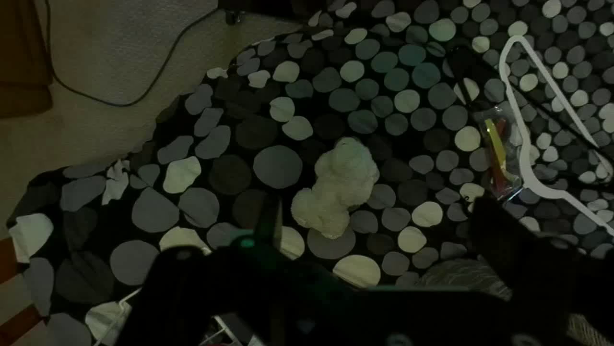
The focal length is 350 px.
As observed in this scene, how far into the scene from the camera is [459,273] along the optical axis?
0.588 m

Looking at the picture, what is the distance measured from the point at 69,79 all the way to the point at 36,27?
0.202 metres

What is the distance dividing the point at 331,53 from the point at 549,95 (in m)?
0.391

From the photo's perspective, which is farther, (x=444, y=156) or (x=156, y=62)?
(x=156, y=62)

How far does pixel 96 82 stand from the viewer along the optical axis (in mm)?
1374

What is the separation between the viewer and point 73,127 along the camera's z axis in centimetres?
141.1

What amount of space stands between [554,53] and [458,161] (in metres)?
0.245

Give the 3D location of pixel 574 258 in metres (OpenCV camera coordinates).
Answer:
(0.084, 0.026, 0.111)

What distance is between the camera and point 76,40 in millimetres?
1344

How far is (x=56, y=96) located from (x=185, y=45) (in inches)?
21.99

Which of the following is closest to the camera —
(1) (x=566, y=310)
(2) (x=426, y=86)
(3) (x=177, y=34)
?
(1) (x=566, y=310)

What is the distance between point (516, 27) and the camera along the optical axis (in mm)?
604

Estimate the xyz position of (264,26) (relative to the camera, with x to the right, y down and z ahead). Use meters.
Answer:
(-0.168, -0.549, 1.304)

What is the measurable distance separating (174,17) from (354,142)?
1066 millimetres

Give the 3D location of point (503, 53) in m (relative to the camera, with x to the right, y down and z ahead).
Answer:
(0.334, -0.207, 0.605)

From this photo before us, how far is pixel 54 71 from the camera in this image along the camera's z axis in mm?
1369

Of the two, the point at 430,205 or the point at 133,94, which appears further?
the point at 133,94

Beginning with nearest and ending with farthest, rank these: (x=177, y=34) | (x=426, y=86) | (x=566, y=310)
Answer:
1. (x=566, y=310)
2. (x=426, y=86)
3. (x=177, y=34)

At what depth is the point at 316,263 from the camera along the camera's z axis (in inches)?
25.69

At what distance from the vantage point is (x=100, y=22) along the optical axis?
1331 millimetres

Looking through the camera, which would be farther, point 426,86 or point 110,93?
point 110,93

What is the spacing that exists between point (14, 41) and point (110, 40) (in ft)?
0.970

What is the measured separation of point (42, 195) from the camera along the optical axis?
2.751 ft
